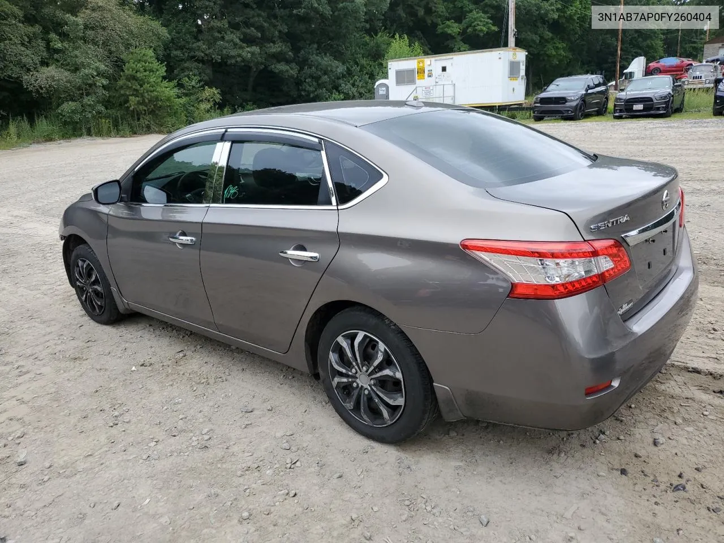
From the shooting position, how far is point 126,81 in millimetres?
27859

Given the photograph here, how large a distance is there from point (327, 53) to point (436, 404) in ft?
147

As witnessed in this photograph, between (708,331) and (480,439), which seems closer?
(480,439)

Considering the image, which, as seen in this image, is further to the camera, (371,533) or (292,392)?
(292,392)

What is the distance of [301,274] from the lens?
304 centimetres

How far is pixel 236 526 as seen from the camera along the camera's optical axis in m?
2.55

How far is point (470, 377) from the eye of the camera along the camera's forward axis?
2549 mm

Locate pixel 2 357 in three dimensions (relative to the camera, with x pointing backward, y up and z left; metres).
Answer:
(-4.38, -0.63, 2.61)

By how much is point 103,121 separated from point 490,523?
2814 cm

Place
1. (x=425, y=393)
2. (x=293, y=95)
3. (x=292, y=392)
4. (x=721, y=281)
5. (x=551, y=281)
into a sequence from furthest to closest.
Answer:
(x=293, y=95) → (x=721, y=281) → (x=292, y=392) → (x=425, y=393) → (x=551, y=281)

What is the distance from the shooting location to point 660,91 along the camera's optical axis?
21.1m

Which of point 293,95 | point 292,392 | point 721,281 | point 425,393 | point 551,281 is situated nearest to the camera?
point 551,281

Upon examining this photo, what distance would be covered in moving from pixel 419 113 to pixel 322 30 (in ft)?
145

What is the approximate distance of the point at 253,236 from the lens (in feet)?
10.8

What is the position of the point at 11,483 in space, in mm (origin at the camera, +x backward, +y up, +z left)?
(-2934, -1034, 1709)

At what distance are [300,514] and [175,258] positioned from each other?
1.88 meters

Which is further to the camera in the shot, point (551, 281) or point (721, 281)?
point (721, 281)

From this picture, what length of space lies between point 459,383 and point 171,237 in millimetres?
2121

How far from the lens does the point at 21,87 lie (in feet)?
91.1

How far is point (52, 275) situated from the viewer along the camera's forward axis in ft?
21.0

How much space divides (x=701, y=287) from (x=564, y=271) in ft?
10.3

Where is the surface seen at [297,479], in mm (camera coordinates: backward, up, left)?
(-2832, -980, 302)

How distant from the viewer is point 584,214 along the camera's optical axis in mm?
2359
